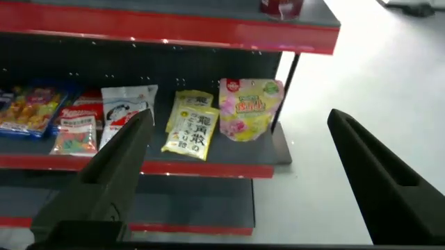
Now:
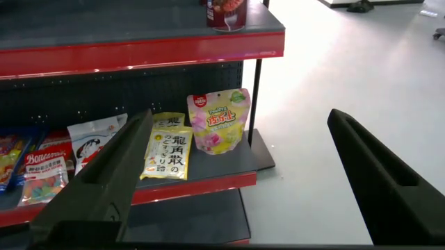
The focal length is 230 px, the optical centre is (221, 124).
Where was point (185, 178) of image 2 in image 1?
[204, 158]
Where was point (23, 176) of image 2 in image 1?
[58, 127]
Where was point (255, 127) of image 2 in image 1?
[279, 121]
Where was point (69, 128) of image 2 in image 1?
[102, 90]
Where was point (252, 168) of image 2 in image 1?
[269, 161]
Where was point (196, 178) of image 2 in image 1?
[214, 160]
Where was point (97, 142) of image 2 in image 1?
[127, 107]
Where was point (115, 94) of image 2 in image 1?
[150, 64]
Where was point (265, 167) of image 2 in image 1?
[282, 162]
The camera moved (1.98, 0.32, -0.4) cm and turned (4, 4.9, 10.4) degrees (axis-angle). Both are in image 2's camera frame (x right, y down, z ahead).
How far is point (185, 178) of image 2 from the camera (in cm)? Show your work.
Match in image 1: (204, 158)
Lens distortion: small
With the camera's turn undone = (204, 158) rotated by (-4, -4.9, -10.4) degrees = (192, 179)
Disparity in x = 192 - 185 = 7 px, too small to triangulate
Depth by eye: about 64.2 cm
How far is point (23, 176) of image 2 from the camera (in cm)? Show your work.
Match in image 1: (58, 127)
Lens distortion: small
With the camera's turn undone = (58, 127) rotated by (-4, -4.9, -10.4) degrees = (30, 177)
Disparity in x = 30 - 23 = 7 px, too small to triangulate
Depth by eye: about 65.0 cm
